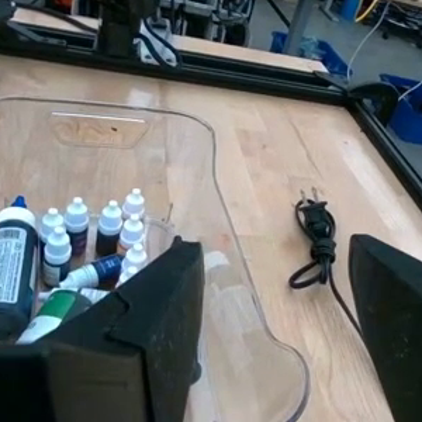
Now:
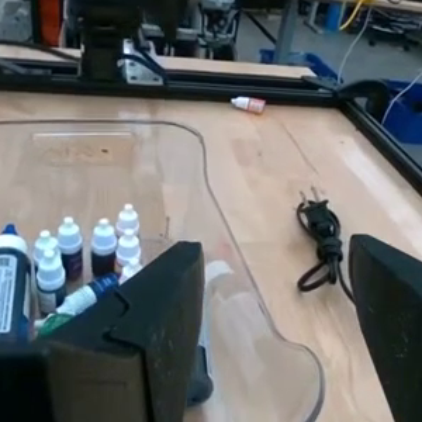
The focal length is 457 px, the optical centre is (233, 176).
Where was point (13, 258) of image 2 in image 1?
[23, 231]
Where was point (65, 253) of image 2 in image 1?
[71, 231]
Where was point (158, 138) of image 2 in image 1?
[169, 124]
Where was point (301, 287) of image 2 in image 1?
[292, 285]
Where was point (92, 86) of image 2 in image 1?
[106, 61]
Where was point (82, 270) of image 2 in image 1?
[86, 248]
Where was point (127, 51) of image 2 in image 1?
[143, 31]
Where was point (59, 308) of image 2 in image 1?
[63, 283]
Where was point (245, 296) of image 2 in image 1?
[240, 289]
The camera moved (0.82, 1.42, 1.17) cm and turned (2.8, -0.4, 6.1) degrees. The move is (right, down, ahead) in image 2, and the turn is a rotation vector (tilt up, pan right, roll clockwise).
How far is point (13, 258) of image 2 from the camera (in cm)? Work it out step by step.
In image 1: (23, 231)
Lens distortion: small
With the camera's turn undone = (23, 231) rotated by (-2.8, 0.4, -6.1) degrees = (33, 276)
Disparity in x = 33 − 13 = 20 px
Pixels from centre = 33 − 233 = -200 px
Depth = (focal length × move right − pixels from centre × move ahead) / disparity = (457 × 0.82 − (-200) × 1.17) / 20 = (374.74 − (-234)) / 20 = 608.74 / 20 = 30.4 cm
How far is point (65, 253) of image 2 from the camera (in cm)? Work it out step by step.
In image 1: (71, 231)
Lens distortion: small
With the camera's turn undone = (71, 231) rotated by (-2.8, 0.4, -6.1) degrees = (81, 270)
Disparity in y = 270 − 253 = 17 px
Pixels from centre = 270 − 176 = 94 px
Depth = (focal length × move down − pixels from centre × move ahead) / disparity = (457 × 1.42 − 94 × 1.17) / 17 = (648.94 − 109.98) / 17 = 538.96 / 17 = 31.7 cm
